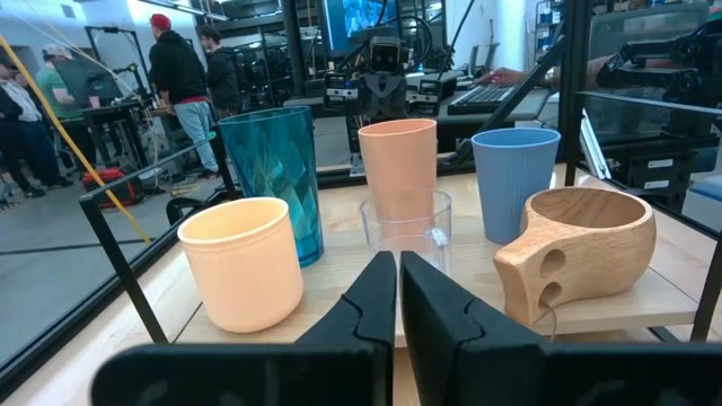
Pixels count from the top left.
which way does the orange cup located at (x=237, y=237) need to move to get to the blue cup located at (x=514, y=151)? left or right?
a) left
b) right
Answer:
b)
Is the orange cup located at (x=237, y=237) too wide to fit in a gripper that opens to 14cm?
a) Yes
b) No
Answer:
b)
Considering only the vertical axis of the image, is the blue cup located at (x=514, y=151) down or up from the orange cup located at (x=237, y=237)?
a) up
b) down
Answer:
a)
